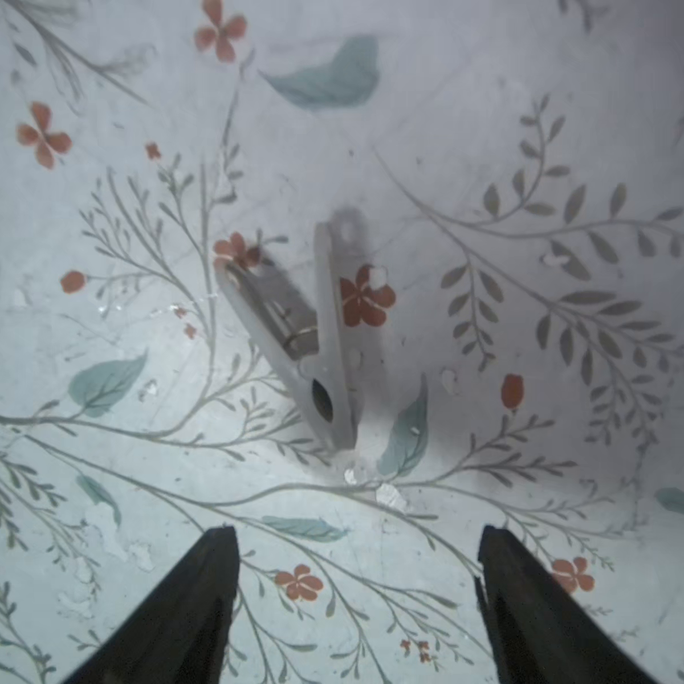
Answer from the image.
The grey clothespin at (322, 337), left of the hand or right of it? Reply in plain English. Pretty sure it's left.
Tell me whether the jaws would still fall short of the grey clothespin at (322, 337) once pushed 3 inches along their axis. Write 1 for yes and 0 for no. 0
